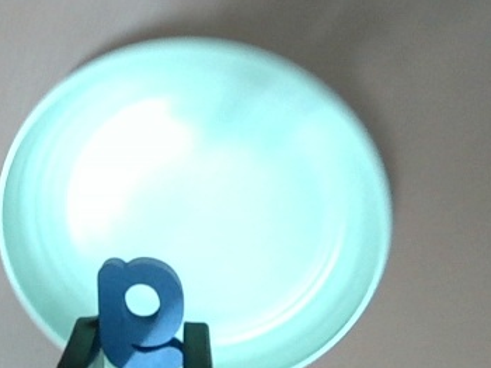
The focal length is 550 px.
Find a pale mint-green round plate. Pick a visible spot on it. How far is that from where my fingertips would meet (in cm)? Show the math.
Where the fingertips would meet: at (141, 367), depth ~ 16.4 cm
Pale mint-green round plate: at (197, 155), depth ~ 28.3 cm
Ahead = object depth - fingertip depth = 28.3 - 16.4 = 11.9 cm
Right of the fingertips ~ 2.1 cm
Down from the fingertips ~ -6.6 cm
Distance = sqrt(ahead**2 + right**2 + down**2) = sqrt(11.9**2 + 2.1**2 + (-6.6)**2) = 13.8 cm
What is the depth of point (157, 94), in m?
0.271
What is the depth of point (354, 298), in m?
0.286
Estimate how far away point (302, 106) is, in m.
0.258
